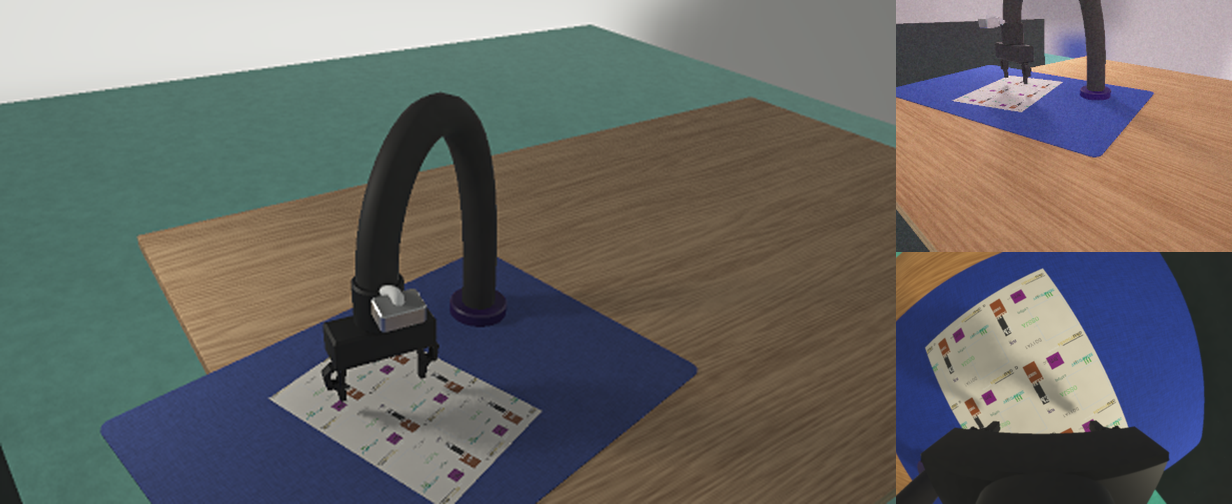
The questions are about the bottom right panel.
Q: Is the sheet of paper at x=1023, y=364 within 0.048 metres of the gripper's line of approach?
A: No
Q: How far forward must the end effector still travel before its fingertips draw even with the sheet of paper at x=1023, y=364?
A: 0.9 inches
